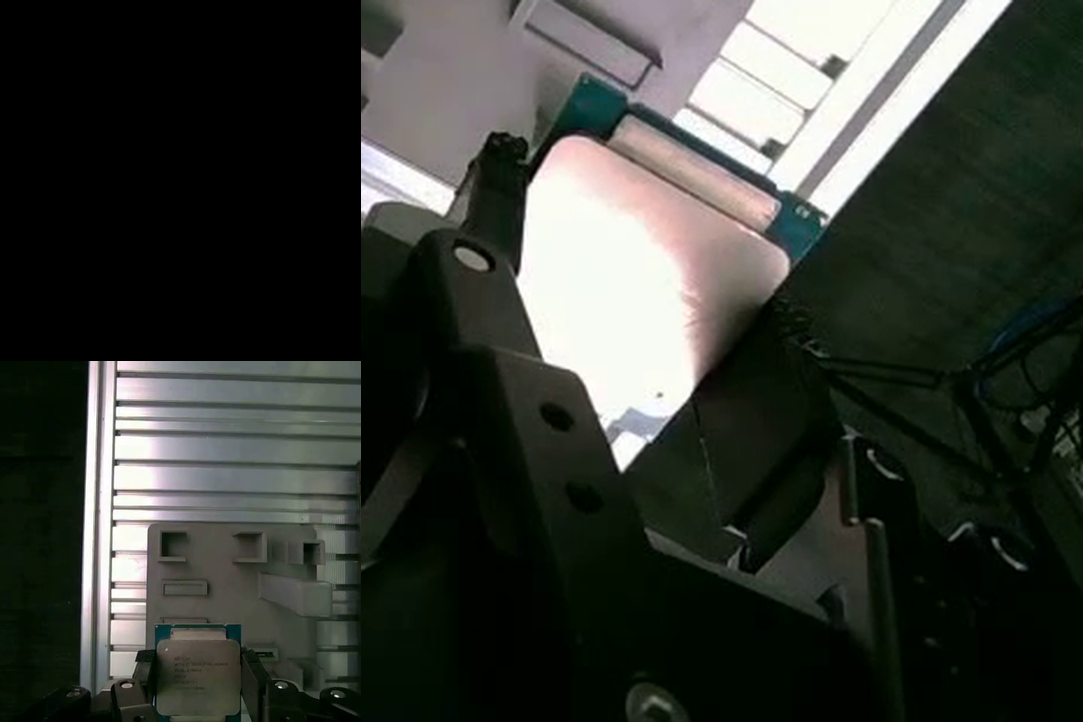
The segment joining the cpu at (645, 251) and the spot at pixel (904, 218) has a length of 1.2 meters.
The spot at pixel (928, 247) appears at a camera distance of 1.4 meters.
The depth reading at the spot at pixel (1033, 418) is 1.5 meters.
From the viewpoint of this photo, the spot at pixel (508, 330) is 0.1 meters away.
